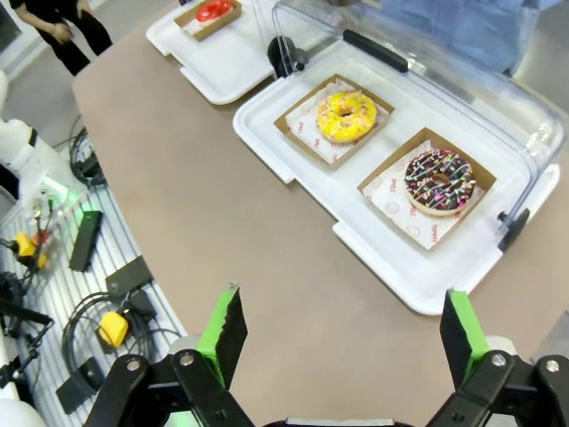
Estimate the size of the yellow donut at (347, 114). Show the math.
Real span ≈ 9.0 cm
Edge pixels: (317, 116), (376, 116)
Span in pixels = 376 − 317 = 59 px
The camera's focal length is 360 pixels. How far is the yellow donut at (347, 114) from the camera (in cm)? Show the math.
Depth = focal length × real span ÷ span in pixels = 360 × 9.0 ÷ 59 = 54.9 cm
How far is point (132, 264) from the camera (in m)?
0.674
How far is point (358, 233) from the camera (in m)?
0.474
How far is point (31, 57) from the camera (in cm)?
292.5
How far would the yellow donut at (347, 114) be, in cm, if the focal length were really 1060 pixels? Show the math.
Depth = focal length × real span ÷ span in pixels = 1060 × 9.0 ÷ 59 = 161.7 cm
